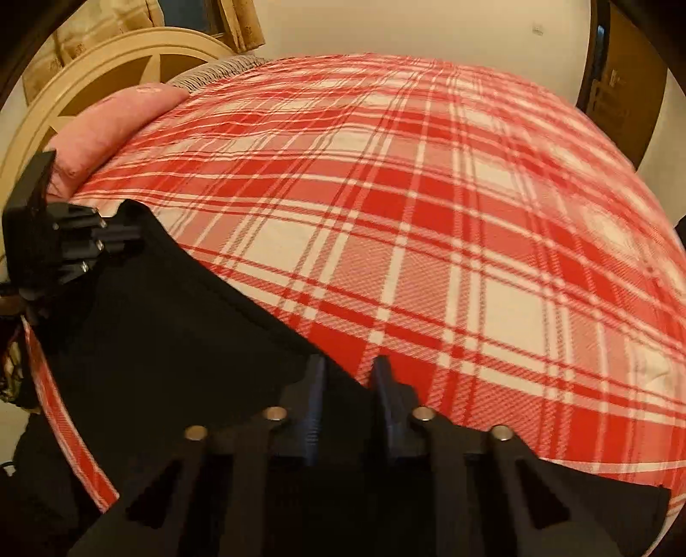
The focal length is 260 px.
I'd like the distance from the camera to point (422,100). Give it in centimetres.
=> Estimated at 33 centimetres.
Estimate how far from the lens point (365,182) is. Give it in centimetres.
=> I'd estimate 21 centimetres.
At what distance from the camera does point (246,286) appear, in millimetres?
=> 162 millimetres or so.
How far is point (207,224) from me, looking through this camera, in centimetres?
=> Close to 21 centimetres.
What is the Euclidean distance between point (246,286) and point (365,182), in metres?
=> That's roughly 0.13 metres.
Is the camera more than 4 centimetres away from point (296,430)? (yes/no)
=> yes
